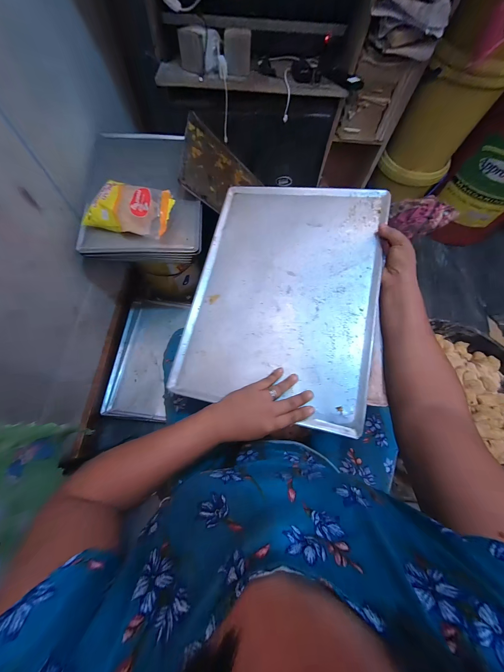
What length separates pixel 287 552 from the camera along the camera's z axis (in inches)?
8.29

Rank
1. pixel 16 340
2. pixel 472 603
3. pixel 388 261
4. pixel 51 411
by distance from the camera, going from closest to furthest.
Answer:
pixel 472 603, pixel 388 261, pixel 16 340, pixel 51 411

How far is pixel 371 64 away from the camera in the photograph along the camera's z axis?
2.330 ft

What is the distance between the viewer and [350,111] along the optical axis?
0.827m

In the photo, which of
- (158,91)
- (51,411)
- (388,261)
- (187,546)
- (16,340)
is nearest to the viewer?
(187,546)

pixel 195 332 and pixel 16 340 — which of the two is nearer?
pixel 195 332

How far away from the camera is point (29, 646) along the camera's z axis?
149 mm

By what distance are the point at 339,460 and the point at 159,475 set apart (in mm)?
374

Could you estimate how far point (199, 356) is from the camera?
1.396 feet

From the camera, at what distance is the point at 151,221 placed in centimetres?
61.8

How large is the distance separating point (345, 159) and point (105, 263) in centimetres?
111.7

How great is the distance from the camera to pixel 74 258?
0.673 m

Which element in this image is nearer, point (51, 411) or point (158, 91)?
point (51, 411)

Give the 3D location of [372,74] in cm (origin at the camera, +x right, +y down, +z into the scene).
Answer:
(37.9, -82.3, 73.1)

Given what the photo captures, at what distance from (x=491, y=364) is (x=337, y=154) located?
1079 mm

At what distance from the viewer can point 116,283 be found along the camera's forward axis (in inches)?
33.80

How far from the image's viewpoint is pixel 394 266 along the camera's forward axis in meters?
0.399

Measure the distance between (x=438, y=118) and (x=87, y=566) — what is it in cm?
148.3

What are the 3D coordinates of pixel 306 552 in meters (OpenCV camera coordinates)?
(0.049, 0.196, 0.209)

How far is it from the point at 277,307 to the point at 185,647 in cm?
39.0

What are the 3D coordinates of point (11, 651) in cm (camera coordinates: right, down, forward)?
(-15.3, 20.1, 14.7)

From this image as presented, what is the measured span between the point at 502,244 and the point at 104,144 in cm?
172.1

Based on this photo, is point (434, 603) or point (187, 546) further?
point (187, 546)
